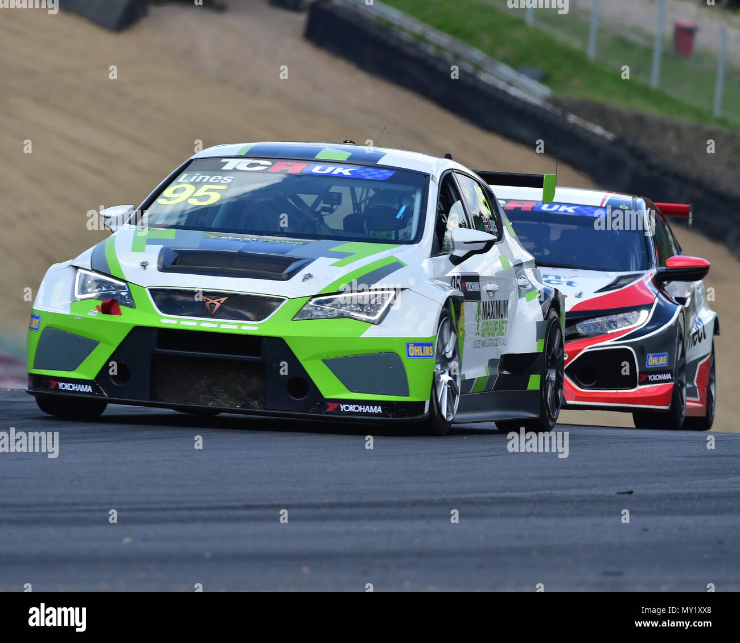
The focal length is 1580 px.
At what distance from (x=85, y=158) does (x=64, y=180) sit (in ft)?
4.73

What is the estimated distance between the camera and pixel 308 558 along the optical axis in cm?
482

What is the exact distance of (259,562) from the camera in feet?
15.5

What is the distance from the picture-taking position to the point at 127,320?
794 cm

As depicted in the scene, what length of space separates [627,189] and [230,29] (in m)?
8.55

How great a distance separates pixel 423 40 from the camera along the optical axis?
3064 centimetres

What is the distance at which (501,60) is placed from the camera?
32.5 metres

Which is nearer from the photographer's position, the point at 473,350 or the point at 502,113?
the point at 473,350

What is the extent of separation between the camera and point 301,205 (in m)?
8.88

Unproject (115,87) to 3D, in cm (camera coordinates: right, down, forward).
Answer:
(-424, -389, 2633)

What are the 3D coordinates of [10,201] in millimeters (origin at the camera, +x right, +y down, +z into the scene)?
(-4448, -1483, 19547)

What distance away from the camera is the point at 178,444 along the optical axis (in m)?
7.51

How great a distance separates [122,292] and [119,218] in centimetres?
92

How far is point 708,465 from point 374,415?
5.47 ft

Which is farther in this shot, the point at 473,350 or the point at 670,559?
the point at 473,350

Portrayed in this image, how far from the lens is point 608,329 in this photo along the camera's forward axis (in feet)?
37.7

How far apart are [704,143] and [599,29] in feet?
15.1

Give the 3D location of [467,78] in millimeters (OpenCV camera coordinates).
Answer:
(1803, -4510, 29344)

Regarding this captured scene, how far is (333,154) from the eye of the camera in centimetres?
934
